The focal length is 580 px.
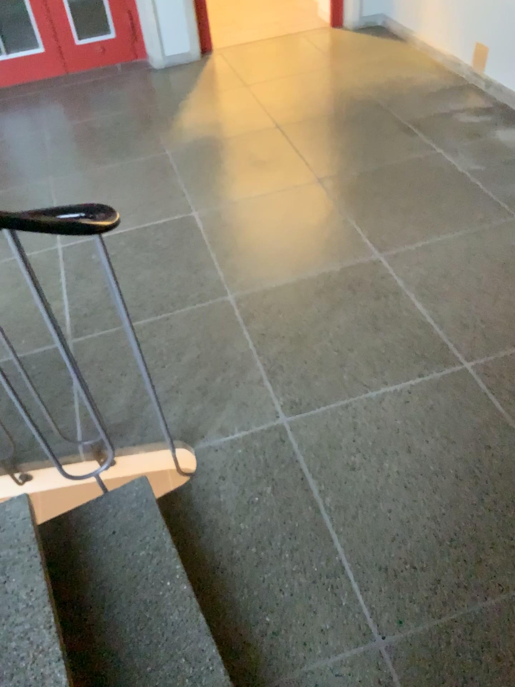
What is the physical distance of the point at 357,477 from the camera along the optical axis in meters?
1.75

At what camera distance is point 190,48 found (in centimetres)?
436

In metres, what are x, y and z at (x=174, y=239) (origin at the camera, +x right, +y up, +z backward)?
(-0.39, 0.46, -2.74)

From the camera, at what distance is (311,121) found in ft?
11.6

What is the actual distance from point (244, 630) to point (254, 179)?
7.40ft

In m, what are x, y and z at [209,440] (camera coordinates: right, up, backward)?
(-0.16, -0.34, -1.91)

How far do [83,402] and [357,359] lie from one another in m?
0.97

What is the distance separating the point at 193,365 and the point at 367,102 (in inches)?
92.5

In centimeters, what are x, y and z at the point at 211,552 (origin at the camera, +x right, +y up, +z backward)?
(-13, -61, -163)

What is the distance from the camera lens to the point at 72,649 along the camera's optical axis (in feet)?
4.44

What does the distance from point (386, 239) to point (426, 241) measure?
6.9 inches

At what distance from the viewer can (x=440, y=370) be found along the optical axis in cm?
202

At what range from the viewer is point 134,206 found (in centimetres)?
298

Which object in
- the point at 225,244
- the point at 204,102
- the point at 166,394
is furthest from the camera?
the point at 204,102

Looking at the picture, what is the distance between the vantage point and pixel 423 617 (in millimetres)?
1456

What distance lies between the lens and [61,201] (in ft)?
10.2

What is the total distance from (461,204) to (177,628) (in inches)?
87.6

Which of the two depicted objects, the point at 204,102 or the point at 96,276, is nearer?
the point at 96,276

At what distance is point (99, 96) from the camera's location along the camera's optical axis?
4.08 m

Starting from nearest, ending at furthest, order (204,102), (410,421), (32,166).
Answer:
(410,421)
(32,166)
(204,102)

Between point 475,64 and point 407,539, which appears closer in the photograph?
point 407,539

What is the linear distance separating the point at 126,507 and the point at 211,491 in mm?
283

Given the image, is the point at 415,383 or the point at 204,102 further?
the point at 204,102
